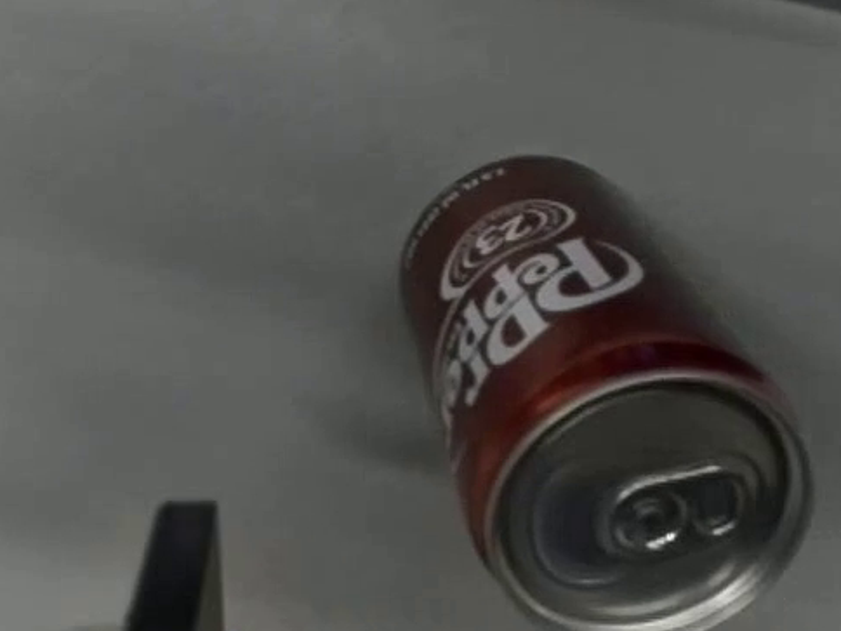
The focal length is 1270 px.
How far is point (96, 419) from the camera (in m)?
0.310
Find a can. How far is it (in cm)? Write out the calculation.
Position in the image: (624, 445)
Opposite edges: (463, 502), (708, 308)
Size in pixels = sqrt((708 - 463)^2 + (502 - 308)^2) = 313 px
Physical size: about 5.3 cm
Distance from the camera = focal length * physical size / size in pixels = 1270 * 5.3 / 313 = 21.5 cm
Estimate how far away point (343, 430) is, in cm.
31.7
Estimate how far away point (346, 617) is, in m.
0.346
